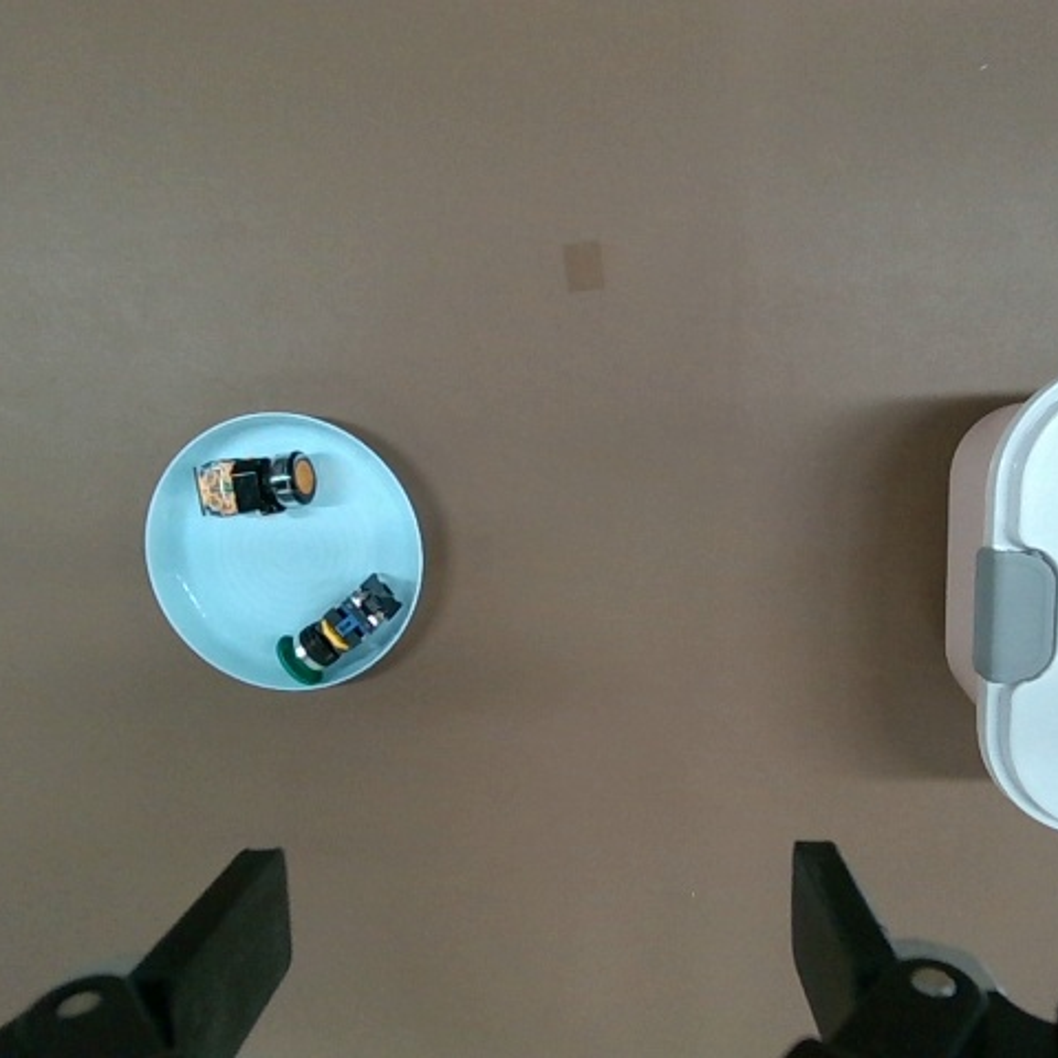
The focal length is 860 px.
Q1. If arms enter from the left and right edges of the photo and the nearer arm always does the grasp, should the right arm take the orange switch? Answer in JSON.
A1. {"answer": "no"}

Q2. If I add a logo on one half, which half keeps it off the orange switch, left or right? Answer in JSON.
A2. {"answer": "right"}

